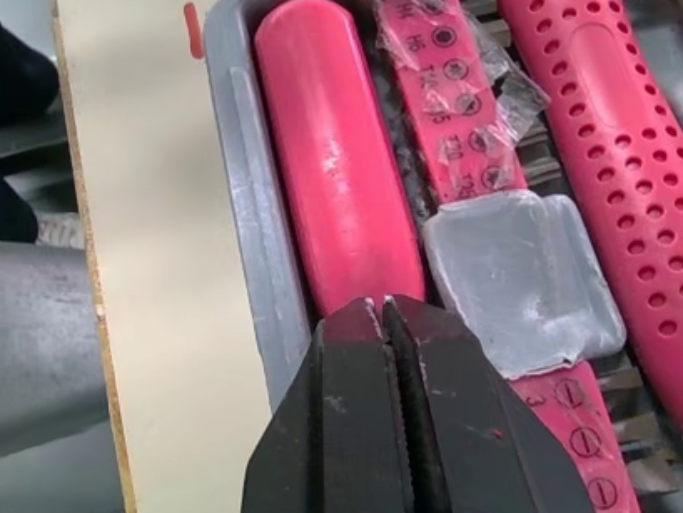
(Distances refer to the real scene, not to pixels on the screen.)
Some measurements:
Query: Distance from the spot at pixel [660, 259] to the spot at pixel [668, 483]? Reply in plain English.
Result: That's roughly 3.6 cm.
Query: How much depth separates the spot at pixel [313, 418] from the spot at pixel [668, 483]? Reply in plain English.
Result: About 3.7 cm.
Query: At what distance from the camera does the spot at pixel [294, 301] appear? Reply in plain English.
Result: Roughly 11.1 cm.
